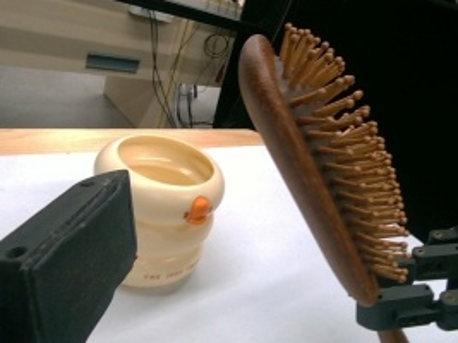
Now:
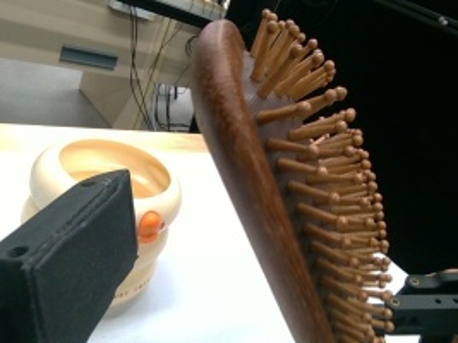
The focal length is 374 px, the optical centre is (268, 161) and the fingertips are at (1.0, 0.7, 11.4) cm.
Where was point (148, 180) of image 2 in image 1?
[191, 171]
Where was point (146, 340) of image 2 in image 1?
[202, 310]
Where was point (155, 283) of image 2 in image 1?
[205, 262]
